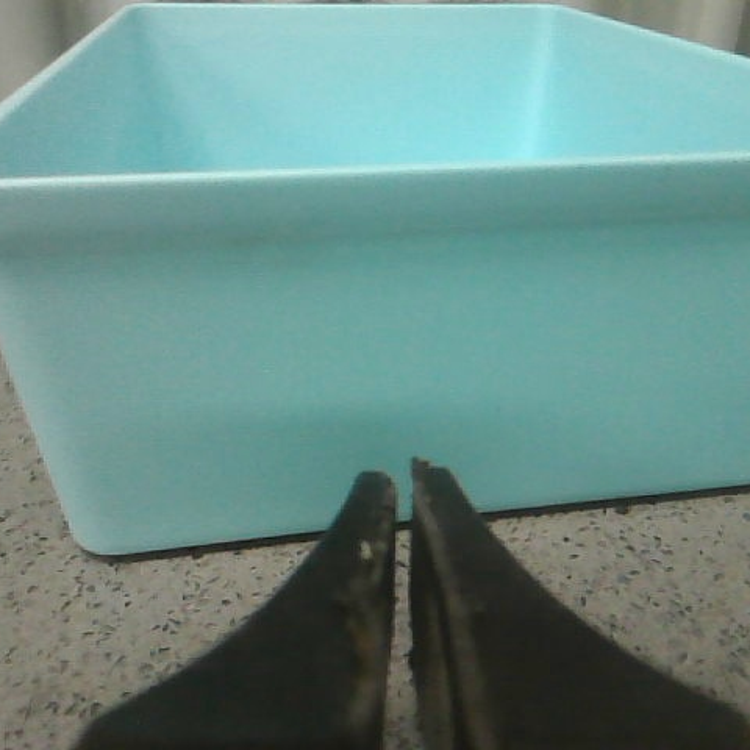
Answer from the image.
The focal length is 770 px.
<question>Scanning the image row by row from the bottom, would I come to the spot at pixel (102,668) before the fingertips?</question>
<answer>Yes.</answer>
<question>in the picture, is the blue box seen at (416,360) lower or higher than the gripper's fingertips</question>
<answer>In the picture, the blue box seen at (416,360) appears higher than the gripper's fingertips.</answer>
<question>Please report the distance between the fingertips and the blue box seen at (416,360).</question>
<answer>0.068 m, roughly.</answer>
